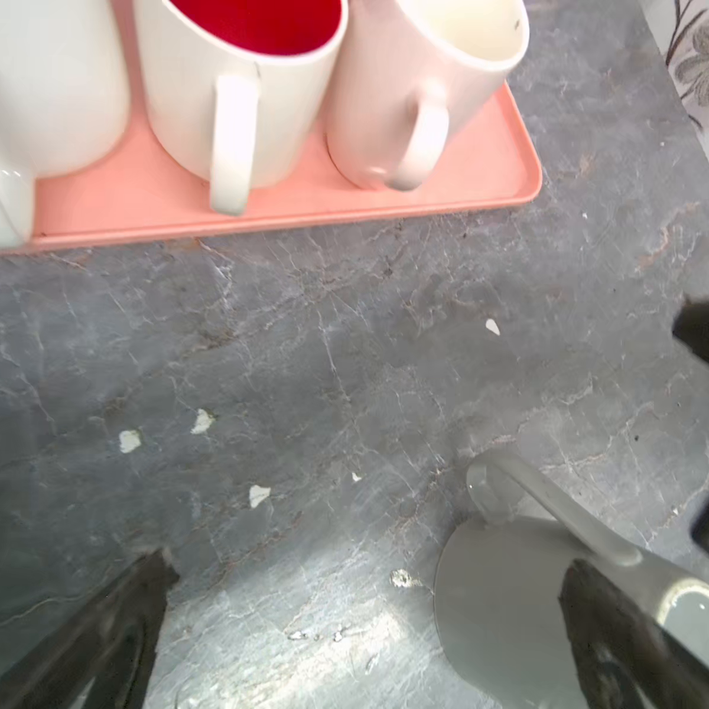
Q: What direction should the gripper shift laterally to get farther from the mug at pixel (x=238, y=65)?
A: Right.
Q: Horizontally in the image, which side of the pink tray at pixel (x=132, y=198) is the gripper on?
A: Right.
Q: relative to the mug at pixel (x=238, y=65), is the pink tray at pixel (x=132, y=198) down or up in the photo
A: Down.
